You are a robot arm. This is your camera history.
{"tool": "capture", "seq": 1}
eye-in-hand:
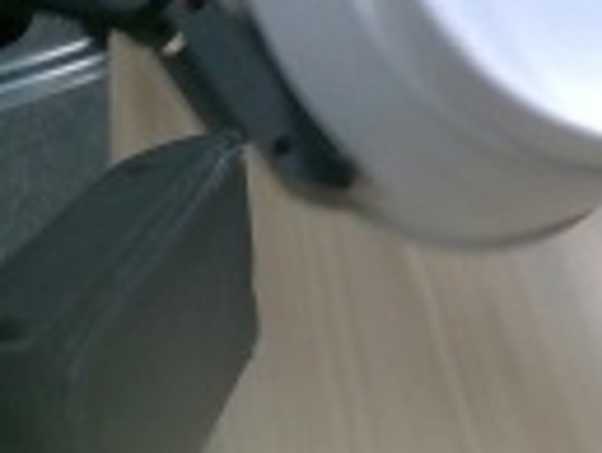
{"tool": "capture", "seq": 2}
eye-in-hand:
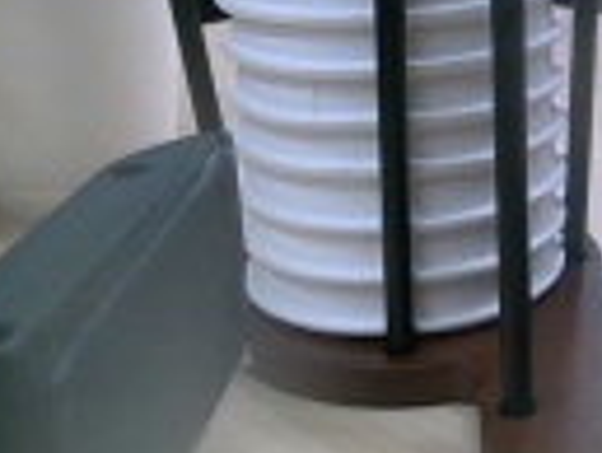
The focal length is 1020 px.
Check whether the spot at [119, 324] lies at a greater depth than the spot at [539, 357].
no
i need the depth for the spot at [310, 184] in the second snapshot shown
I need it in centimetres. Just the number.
24.0
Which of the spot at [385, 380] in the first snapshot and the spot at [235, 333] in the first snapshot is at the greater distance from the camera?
spot at [385, 380] in the first snapshot
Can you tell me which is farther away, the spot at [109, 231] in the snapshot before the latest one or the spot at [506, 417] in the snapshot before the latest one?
spot at [506, 417] in the snapshot before the latest one
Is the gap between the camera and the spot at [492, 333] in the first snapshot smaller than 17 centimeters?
no
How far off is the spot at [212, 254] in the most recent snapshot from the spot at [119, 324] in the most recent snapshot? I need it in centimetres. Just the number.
1.9
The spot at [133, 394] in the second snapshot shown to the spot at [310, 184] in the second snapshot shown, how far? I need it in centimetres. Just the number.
15.8
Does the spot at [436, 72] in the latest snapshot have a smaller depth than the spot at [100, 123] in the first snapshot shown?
yes
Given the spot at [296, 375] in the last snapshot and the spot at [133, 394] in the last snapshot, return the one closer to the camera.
spot at [133, 394] in the last snapshot
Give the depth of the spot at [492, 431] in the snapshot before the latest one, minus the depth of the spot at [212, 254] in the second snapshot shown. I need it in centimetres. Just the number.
14.6
